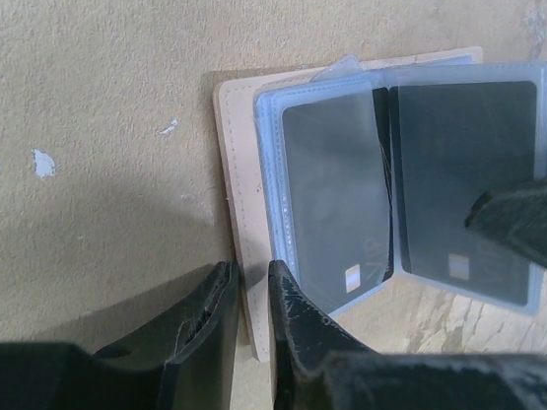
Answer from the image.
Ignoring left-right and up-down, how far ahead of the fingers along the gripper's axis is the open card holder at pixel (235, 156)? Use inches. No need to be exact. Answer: around 1 in
